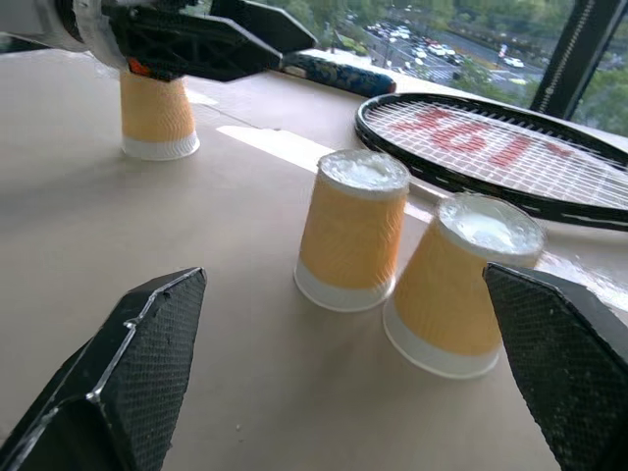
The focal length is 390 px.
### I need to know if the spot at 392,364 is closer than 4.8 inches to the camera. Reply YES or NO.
NO.

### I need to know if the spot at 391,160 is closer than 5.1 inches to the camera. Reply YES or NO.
NO.

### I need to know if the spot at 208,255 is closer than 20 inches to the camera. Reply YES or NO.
YES.

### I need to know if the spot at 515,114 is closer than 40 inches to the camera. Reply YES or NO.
YES.

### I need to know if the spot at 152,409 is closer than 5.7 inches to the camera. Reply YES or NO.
YES.

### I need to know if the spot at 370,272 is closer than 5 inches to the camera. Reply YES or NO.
NO.

